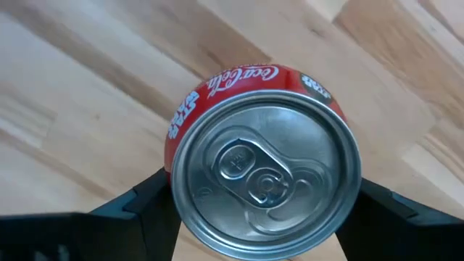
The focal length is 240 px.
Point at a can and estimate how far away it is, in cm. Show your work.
Location: (263, 160)
Edges: (173, 192), (351, 132)
Size in the image = √((351 - 173)² + (192 - 132)²) = 188 px
Real size ≈ 5.9 cm
Depth = focal length · real size / size in the image = 240 · 5.9 / 188 = 7.5 cm
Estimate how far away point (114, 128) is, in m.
0.192
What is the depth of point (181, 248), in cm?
23.0
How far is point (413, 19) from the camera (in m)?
0.164
